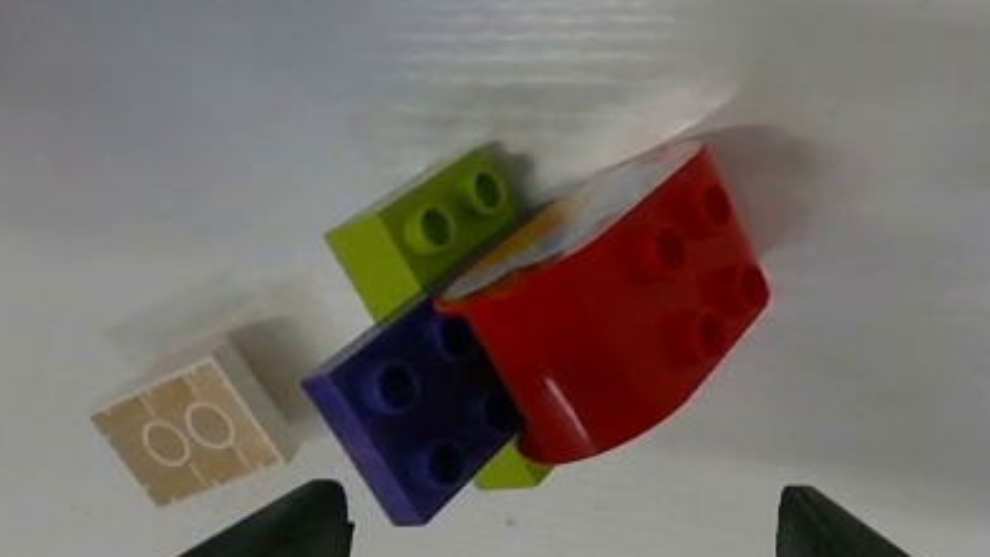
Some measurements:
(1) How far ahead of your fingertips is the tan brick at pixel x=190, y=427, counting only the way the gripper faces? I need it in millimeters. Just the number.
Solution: 63
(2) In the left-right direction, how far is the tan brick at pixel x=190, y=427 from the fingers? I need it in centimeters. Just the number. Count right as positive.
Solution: -9.3
